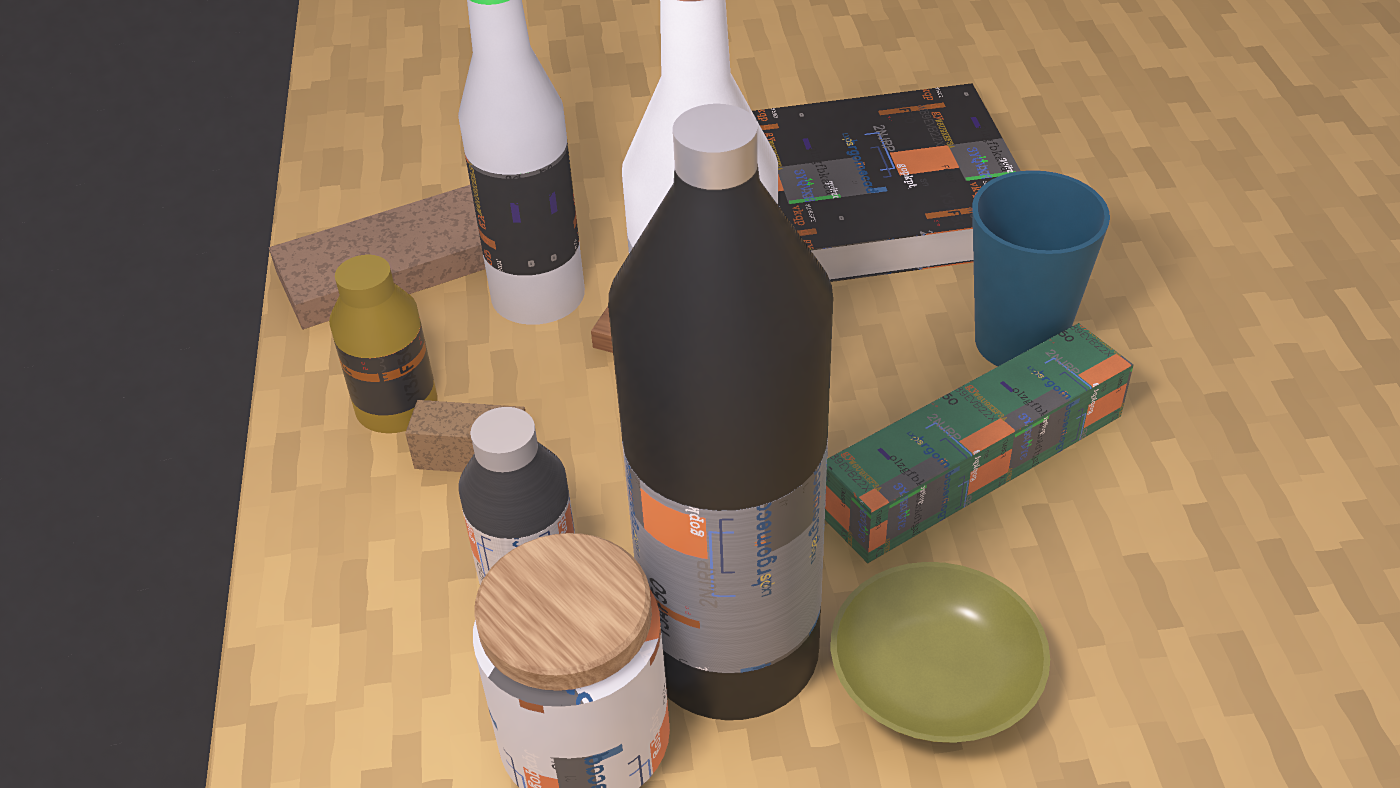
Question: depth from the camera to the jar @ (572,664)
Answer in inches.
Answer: 23.5 inches.

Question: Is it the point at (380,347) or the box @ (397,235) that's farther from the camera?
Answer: The box @ (397,235).

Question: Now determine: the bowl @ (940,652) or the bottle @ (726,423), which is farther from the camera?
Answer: The bowl.

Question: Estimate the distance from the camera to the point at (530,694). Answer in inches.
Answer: 23.9 inches.

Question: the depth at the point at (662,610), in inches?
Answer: 26.0 inches.

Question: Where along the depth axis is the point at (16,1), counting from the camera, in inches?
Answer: 99.9 inches.

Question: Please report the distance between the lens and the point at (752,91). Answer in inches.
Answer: 42.7 inches.

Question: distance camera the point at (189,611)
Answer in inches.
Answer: 62.3 inches.

